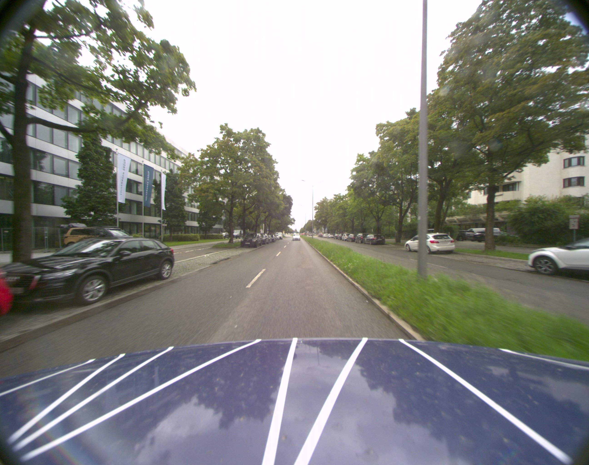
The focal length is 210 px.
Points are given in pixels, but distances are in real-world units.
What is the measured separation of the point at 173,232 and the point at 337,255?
138ft

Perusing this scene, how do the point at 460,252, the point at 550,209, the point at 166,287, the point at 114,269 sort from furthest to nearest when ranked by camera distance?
the point at 550,209 > the point at 460,252 > the point at 166,287 > the point at 114,269

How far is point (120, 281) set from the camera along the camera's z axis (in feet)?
18.2

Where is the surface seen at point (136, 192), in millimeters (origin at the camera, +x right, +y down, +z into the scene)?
(-25260, -6696, 32808)

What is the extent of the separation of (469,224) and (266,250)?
1447 inches

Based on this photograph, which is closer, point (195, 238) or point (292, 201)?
point (195, 238)

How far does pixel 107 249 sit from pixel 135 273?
1405 millimetres

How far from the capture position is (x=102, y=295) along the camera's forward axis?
5070mm

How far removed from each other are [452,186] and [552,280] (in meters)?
19.7

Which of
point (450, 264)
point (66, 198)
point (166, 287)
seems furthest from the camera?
point (66, 198)

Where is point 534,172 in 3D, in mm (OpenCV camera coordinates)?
(34999, -9080, 30336)

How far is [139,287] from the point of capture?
6877mm

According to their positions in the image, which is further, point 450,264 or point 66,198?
point 66,198

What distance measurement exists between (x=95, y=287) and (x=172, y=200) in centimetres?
3819

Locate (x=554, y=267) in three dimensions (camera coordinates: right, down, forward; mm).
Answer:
(9707, 1211, 7754)

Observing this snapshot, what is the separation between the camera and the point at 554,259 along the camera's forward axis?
7.71 meters

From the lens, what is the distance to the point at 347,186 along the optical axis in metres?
49.3

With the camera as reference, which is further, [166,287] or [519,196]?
[519,196]

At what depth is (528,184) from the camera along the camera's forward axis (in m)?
30.4

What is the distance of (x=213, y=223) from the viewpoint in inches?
1889

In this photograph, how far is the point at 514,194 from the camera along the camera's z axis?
102 feet

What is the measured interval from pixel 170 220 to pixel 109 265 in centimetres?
3235

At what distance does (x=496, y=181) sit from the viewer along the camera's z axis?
39.3 ft
